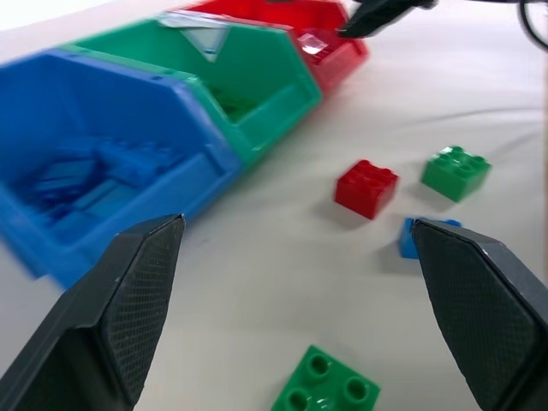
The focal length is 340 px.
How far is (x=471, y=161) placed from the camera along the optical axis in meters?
0.24

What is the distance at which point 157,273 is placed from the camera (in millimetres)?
79

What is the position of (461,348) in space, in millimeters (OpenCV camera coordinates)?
(42, 32, 75)

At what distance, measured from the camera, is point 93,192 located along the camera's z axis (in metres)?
0.23

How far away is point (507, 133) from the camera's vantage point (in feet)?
0.99

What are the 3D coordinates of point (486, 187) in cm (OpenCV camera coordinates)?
(16.1, -1.5, 25.2)

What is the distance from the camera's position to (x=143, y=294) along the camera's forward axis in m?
0.07

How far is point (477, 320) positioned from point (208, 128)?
17.5cm

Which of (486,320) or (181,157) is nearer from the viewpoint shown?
(486,320)

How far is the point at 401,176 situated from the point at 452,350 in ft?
0.66

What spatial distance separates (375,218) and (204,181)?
11.7 cm

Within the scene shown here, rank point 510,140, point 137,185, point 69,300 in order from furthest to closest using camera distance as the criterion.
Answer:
point 510,140
point 137,185
point 69,300

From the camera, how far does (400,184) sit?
25.6 cm

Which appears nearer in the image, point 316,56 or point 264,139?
point 264,139

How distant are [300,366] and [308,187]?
0.14 m

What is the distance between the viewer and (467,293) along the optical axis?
0.242 ft

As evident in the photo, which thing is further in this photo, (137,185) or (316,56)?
(316,56)

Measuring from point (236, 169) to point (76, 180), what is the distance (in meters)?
0.12

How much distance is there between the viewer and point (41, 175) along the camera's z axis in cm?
24.8

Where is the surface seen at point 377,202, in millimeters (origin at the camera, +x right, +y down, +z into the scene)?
(67, -3, 219)

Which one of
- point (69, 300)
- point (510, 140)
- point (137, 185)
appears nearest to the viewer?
point (69, 300)

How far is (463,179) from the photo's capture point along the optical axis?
0.755 feet

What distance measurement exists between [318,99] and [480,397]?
25.8cm
